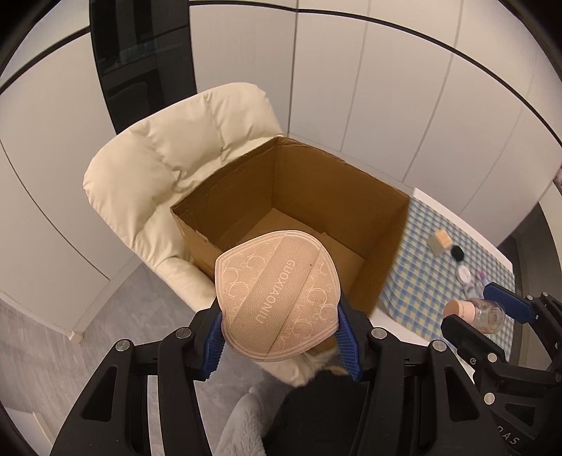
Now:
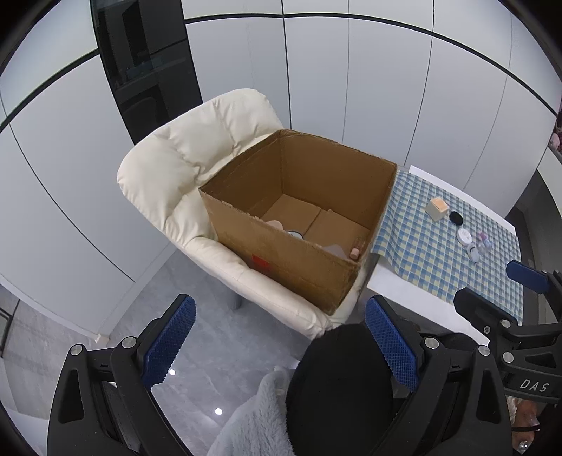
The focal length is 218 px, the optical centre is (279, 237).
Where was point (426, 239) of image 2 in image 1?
[425, 277]
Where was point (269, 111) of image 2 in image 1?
[268, 111]
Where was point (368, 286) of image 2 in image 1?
hidden
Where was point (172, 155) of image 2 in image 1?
[149, 157]
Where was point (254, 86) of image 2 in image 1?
[254, 80]
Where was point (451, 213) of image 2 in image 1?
[453, 247]
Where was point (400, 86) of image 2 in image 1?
[411, 100]
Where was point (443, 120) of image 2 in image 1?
[451, 141]
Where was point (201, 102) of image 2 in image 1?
[192, 94]
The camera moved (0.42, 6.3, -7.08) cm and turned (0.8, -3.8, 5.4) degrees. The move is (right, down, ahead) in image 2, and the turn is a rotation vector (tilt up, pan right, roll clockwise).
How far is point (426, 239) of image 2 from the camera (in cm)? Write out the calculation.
In image 1: (425, 277)
Lens distortion: too large to triangulate
Depth by eye ≈ 49.6 cm
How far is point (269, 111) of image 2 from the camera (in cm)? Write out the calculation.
In image 1: (268, 111)
Lens distortion: too large to triangulate
Depth by eye ≈ 60.9 cm
